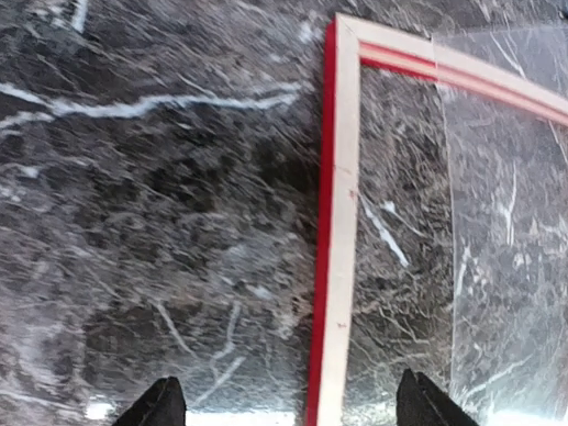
**Give an estimate of the distance between the spot at column 448, row 323 and the spot at column 287, row 387.
[a] 12.7 cm
[b] 7.0 cm
[c] 23.0 cm**
[a]

**What is the Euclidean distance between the spot at column 59, row 310 and the spot at column 348, row 126?
[a] 4.4 cm
[b] 19.6 cm
[c] 41.2 cm
[d] 9.3 cm**
[b]

**What's the range from the camera to the spot at column 448, row 323?
[a] 46.3 cm
[b] 25.2 cm
[c] 85.0 cm**
[b]

**Work out how far the spot at column 448, row 87 is from the camera's viewpoint.
[a] 26.0 cm
[b] 13.4 cm**
[a]

**Depth of the spot at column 348, row 126 from the viewer?
[a] 38.0 cm
[b] 67.9 cm
[c] 11.9 cm
[d] 21.3 cm**
[d]

